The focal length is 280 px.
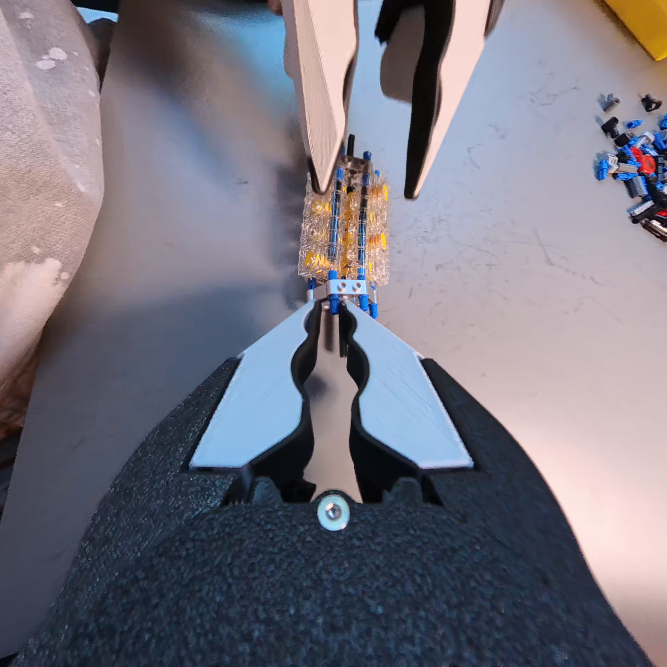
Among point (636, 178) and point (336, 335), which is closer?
point (336, 335)

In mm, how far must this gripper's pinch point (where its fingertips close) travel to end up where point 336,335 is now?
22

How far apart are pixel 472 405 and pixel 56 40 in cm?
26.2

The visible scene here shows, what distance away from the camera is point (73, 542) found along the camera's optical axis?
12.9cm

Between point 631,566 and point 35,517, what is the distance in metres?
0.321

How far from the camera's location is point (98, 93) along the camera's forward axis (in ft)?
0.539

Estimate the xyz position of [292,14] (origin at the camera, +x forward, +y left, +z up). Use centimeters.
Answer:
(9.5, 1.4, 10.8)

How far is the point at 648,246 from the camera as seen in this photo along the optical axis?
0.221m

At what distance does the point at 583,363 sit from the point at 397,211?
163mm

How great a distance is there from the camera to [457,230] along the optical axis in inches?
7.76

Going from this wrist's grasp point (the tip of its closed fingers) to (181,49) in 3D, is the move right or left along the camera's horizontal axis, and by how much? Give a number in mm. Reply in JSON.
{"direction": "left", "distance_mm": 104}

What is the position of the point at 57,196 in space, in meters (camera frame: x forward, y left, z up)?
(0.128, 0.126, 0.063)

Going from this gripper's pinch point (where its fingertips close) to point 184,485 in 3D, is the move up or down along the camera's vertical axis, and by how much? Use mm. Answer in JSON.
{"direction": "down", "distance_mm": 47}

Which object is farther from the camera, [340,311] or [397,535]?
[340,311]

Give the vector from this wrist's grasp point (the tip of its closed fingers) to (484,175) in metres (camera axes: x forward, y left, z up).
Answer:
(0.058, -0.114, 0.105)

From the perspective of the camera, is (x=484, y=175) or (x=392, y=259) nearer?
(x=392, y=259)

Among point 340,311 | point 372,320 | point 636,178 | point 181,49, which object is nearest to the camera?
point 372,320

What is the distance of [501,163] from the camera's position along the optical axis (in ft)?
0.707

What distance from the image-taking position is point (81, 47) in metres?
0.159

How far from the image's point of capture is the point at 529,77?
0.784 ft

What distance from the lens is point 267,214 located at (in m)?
0.177

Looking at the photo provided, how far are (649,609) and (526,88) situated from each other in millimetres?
374

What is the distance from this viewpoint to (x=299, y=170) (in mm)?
187

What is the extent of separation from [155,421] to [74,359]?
0.052 metres

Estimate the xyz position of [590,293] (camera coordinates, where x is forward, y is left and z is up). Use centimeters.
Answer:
(20.3, -18.6, 2.9)

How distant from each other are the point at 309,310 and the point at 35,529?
15.9cm

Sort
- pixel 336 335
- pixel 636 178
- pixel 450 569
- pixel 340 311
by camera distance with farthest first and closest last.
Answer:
pixel 636 178 → pixel 336 335 → pixel 340 311 → pixel 450 569
